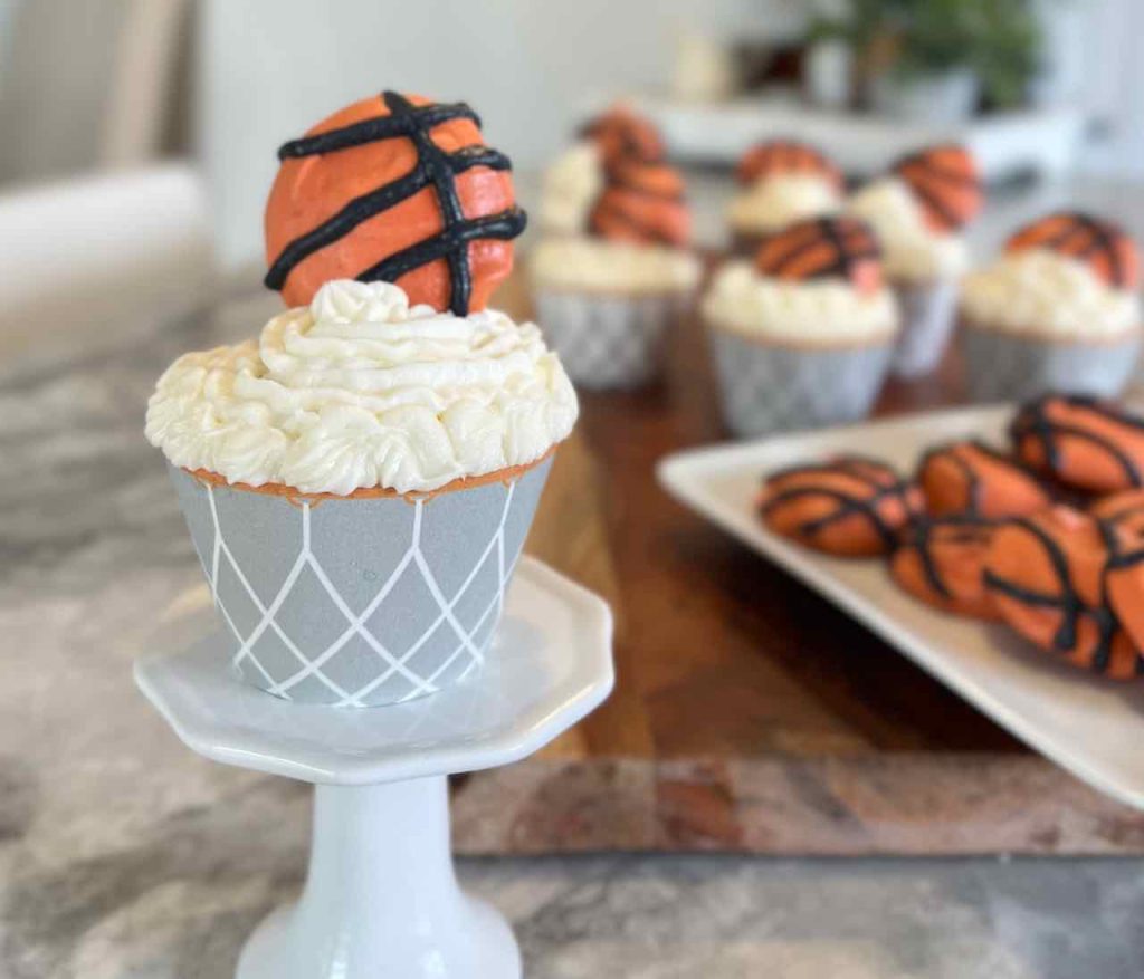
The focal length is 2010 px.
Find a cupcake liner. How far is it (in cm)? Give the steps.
Pixel: (360, 584)
Edges: (211, 591), (511, 576)
Size in the image = sqrt((511 - 211)**2 + (591 - 576)**2) = 300 px
Actual size ~ 5.2 cm
Distance = focal length * actual size / size in the image = 2010 * 5.2 / 300 = 34.8 cm
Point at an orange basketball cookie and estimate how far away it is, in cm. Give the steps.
Pixel: (393, 203)
Edges: (268, 205), (520, 208)
Size in the image = sqrt((520 - 268)**2 + (208 - 205)**2) = 252 px
Actual size ~ 4.4 cm
Distance = focal length * actual size / size in the image = 2010 * 4.4 / 252 = 35.1 cm
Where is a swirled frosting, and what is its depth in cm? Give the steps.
Pixel: (366, 397)
Edges: (146, 414), (569, 383)
Size in the image = sqrt((569 - 146)**2 + (414 - 383)**2) = 424 px
Actual size ~ 7.2 cm
Distance = focal length * actual size / size in the image = 2010 * 7.2 / 424 = 34.1 cm
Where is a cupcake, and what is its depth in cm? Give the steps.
Pixel: (371, 418)
Edges: (330, 701), (412, 97)
Size in the image = sqrt((412 - 330)**2 + (701 - 97)**2) = 610 px
Actual size ~ 10.6 cm
Distance = focal length * actual size / size in the image = 2010 * 10.6 / 610 = 34.9 cm
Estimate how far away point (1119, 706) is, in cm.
43.0
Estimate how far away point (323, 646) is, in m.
0.35
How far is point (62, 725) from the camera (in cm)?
46.7
